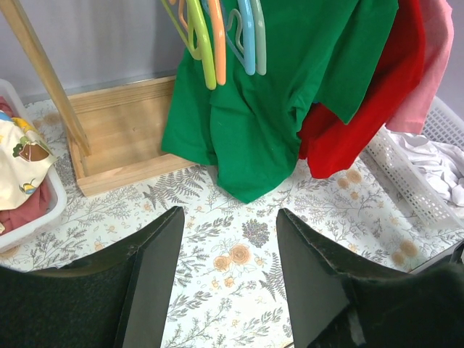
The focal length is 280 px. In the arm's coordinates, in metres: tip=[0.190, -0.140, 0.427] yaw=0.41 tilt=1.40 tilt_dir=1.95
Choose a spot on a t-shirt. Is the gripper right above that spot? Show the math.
T-shirt: at (332, 144)
Spot straight below the gripper: (192, 303)
Offset right in the picture ≈ 0.237 m
Offset up in the picture ≈ 0.259 m
Picture right, in the arm's axes = (cos(yaw), sin(yaw)) = (cos(0.41), sin(0.41)) = (0.917, 0.399)
Picture up, in the arm's axes = (-sin(yaw), cos(yaw)) = (-0.399, 0.917)
Move = offset right * picture right + offset up * picture up = 0.237 * (0.917, 0.399) + 0.259 * (-0.399, 0.917) = (0.114, 0.332) m
Goal = tip + move = (0.190, -0.140) + (0.114, 0.332) = (0.304, 0.192) m
Distance to move = sqrt(0.114^2 + 0.332^2) = 0.351 m
Lined up (within 0.02 m)? 0.351 >= 0.02, so no
